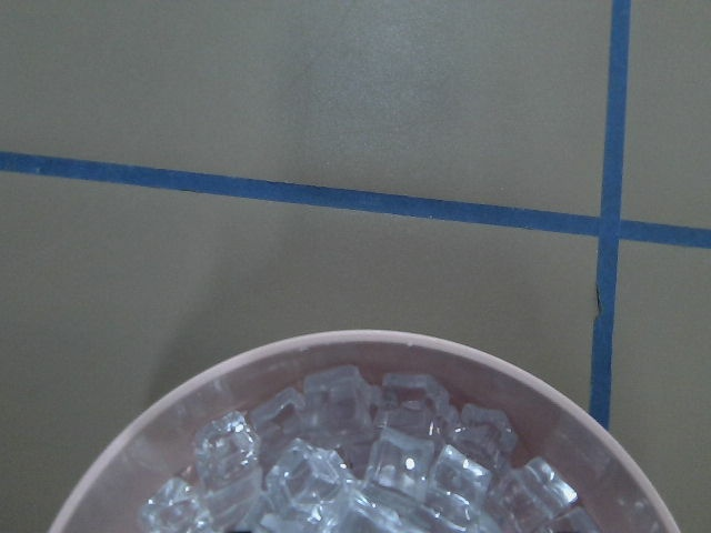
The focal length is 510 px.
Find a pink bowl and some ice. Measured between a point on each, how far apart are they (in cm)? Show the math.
Pink bowl: pixel (553, 430), depth ~ 17.3 cm
Ice: pixel (176, 510), depth ~ 19.3 cm
Offset in the image plane ~ 14.0 cm
Depth offset = 19.3 - 17.3 = 2.0 cm
Straight-line distance = sqrt(offset in the image plane**2 + depth offset**2) = sqrt(14.0**2 + 2.0**2) = 14.1 cm
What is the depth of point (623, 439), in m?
0.246
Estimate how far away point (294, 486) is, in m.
0.194
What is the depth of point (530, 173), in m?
0.261
